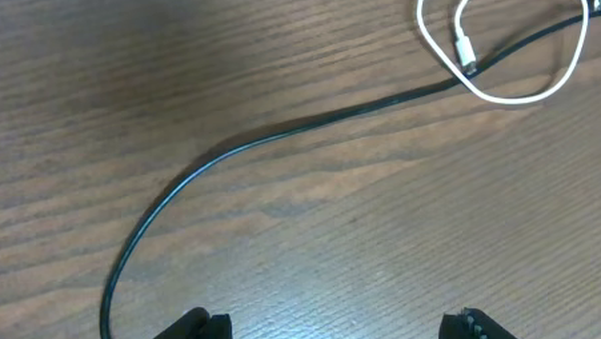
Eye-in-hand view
The camera is separated from the spot at pixel (513, 180) by 28.5 centimeters.
Measured in 3D, the distance from the spot at pixel (471, 294) to the spot at pixel (385, 179) is 9.3 centimeters.
Along the camera's viewing axis, the spot at pixel (276, 102) is 26.9 centimeters out.
The distance from the camera to the spot at pixel (352, 136) is 27.3 centimeters.
Relative to the camera, the spot at pixel (471, 294) sits at a depth of 26.9 centimeters.
The 3D distance between the spot at pixel (276, 102) and the spot at pixel (536, 252) comes to 20.1 centimeters.
